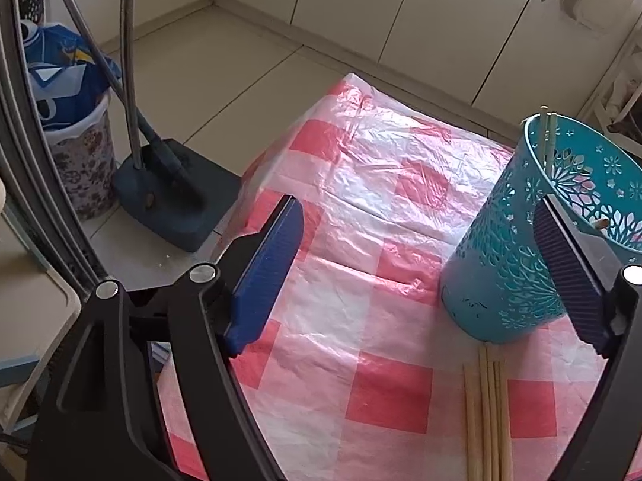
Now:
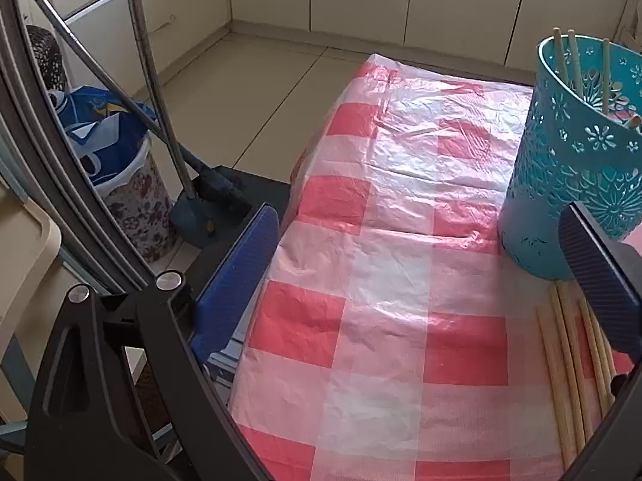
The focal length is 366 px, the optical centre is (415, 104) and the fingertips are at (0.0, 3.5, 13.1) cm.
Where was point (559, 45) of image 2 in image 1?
[544, 124]
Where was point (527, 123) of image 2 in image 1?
[495, 192]
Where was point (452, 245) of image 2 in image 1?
[393, 289]
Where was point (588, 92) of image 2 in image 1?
[558, 169]
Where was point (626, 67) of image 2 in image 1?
[601, 155]
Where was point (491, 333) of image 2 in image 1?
[417, 382]
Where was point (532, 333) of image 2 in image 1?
[456, 388]
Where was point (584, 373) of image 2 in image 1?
[499, 433]
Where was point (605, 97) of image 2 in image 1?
[573, 178]
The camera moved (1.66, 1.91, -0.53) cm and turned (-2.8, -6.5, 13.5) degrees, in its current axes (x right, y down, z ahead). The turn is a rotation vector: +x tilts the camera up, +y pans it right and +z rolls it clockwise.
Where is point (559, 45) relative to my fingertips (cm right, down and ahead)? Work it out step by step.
Match in image 1: (544, 124)
Lens distortion: too large to triangulate
Estimated depth ≈ 23.9 cm
Right of the camera ≈ 10.0 cm
Down from the camera ≈ -4.1 cm
From the fingertips = (right, down, depth) - fingertips = (10.0, -4.1, 23.9) - (0.0, 3.5, 13.1) = (10.0, -7.6, 10.8) cm
Between the fingers? no
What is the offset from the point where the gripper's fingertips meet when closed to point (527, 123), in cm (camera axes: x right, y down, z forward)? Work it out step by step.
Match in image 1: (495, 192)
Lens distortion: small
Without the rotation = (495, 192) rotated by (2.8, 6.5, -13.5) degrees = (555, 150)
Parallax in x = 555 - 527 = 28 px
Pixels from centre = 555 - 415 = 140 px
Depth = (focal length × move right - pixels from centre × move ahead) / parallax = (366 × 1.66 - 140 × (-0.53)) / 28 = (607.56 - (-74.2)) / 28 = 681.76 / 28 = 24.3 cm
Right of the camera ≈ 7.7 cm
Down from the camera ≈ 1.3 cm
From the fingertips = (right, down, depth) - fingertips = (7.7, 1.3, 24.3) - (0.0, 3.5, 13.1) = (7.7, -2.2, 11.2) cm
Between the fingers? no
